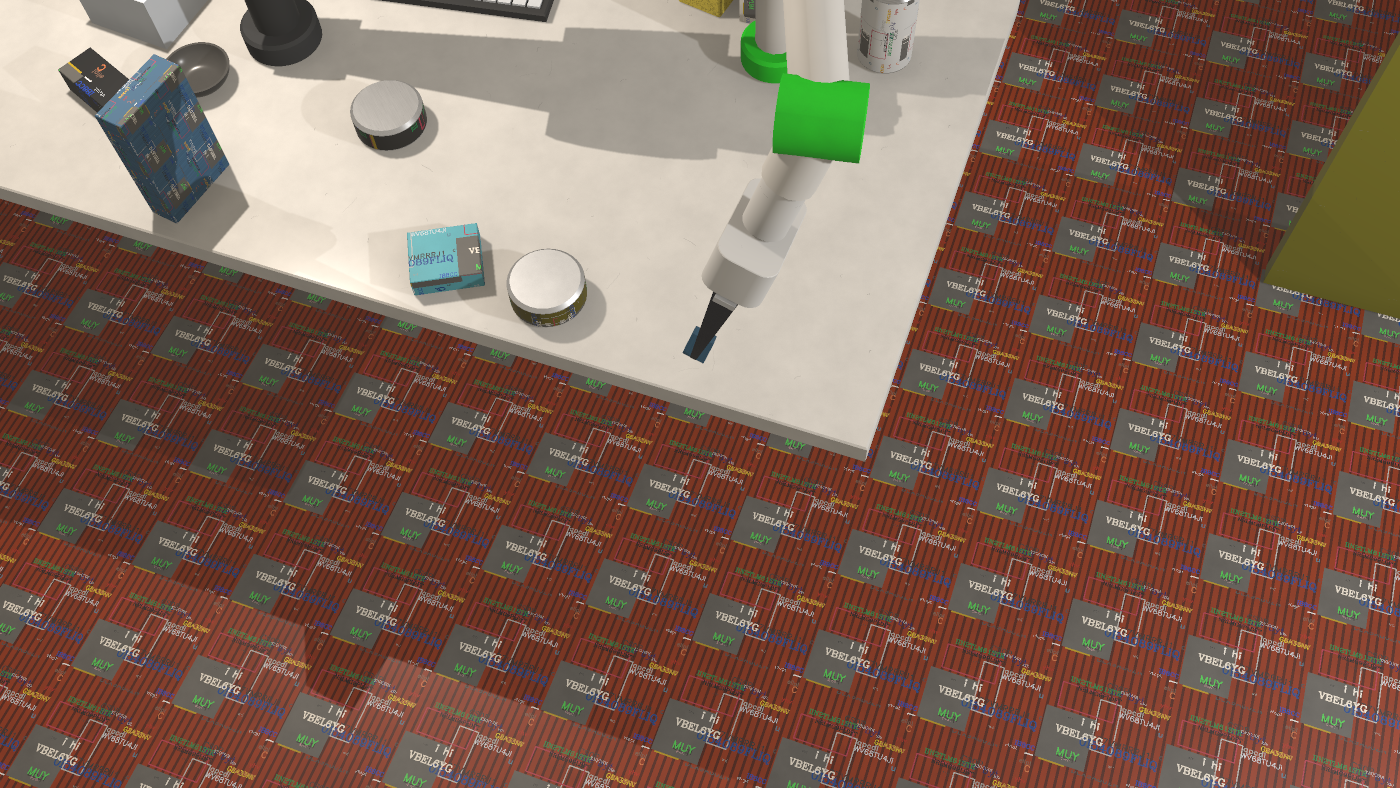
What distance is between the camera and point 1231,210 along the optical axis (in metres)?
2.330

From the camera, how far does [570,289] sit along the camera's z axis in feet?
4.957

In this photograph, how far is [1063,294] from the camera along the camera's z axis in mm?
2258

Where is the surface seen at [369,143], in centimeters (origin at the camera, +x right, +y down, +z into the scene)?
(-38.7, -29.3, 164.7)

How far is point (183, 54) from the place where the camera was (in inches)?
67.48

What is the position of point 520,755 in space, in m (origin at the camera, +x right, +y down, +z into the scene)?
(-0.244, 0.492, 1.915)

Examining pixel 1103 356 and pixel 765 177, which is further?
pixel 1103 356

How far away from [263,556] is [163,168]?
0.714m

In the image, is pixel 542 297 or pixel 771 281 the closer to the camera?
pixel 771 281

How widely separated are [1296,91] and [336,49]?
1.654 metres

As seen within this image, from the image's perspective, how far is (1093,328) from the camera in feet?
7.299

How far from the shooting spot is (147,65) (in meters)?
1.506

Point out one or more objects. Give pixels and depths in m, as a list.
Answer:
- bowl [202,66]: 1.723 m
- can [388,115]: 1.637 m

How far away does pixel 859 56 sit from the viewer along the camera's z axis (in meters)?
1.695

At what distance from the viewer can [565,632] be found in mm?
1999

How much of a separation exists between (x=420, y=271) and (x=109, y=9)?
567 mm

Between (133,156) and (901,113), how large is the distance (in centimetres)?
86.4

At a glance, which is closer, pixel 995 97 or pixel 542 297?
pixel 542 297
